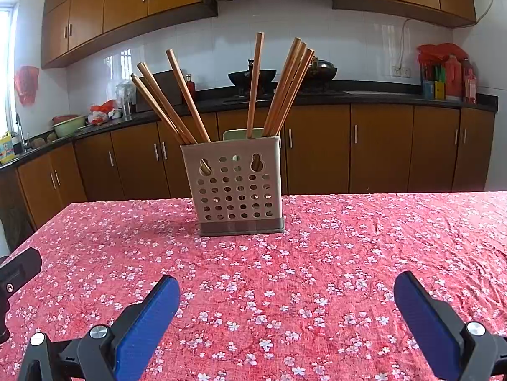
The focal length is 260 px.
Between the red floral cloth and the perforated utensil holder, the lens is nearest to the red floral cloth.
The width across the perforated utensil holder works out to 12.6 centimetres.
